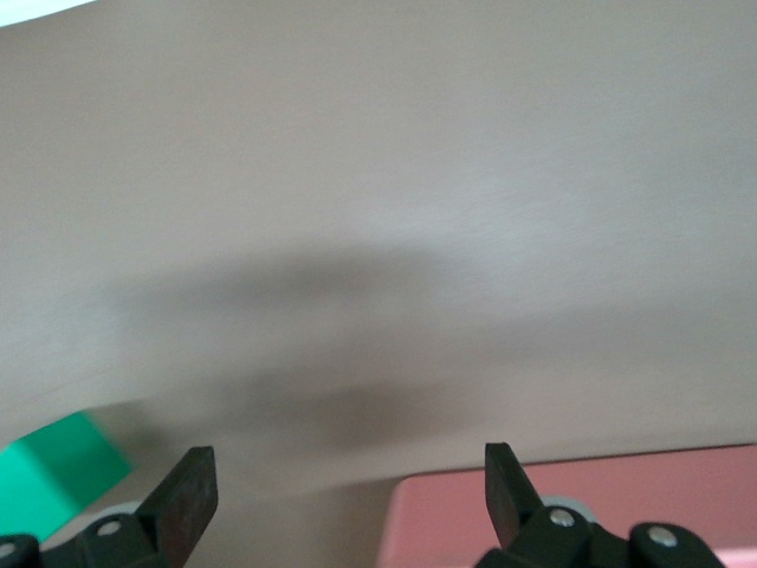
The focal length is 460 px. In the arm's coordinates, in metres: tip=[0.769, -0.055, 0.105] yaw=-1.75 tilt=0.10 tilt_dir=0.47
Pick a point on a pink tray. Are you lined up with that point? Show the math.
Pink tray: at (700, 490)
Where the gripper would land: (373, 380)
Gap right in the picture ≈ 0.160 m
Gap up in the picture ≈ -0.043 m
Picture right, in the arm's axes = (cos(yaw), sin(yaw)) = (cos(-1.75), sin(-1.75)) = (-0.178, -0.984)
Picture up, in the arm's axes = (-sin(yaw), cos(yaw)) = (0.984, -0.178)
Move = gap right × picture right + gap up × picture up = 0.160 × (-0.178, -0.984) + (-0.043) × (0.984, -0.178) = (-0.071, -0.150) m
New position = tip + move = (0.769, -0.055) + (-0.071, -0.150) = (0.698, -0.205) m
Length of the move = √((-0.071)² + (-0.150)²) = 0.166 m
Lined up (within 0.02 m)? 0.166 ≥ 0.02, so no
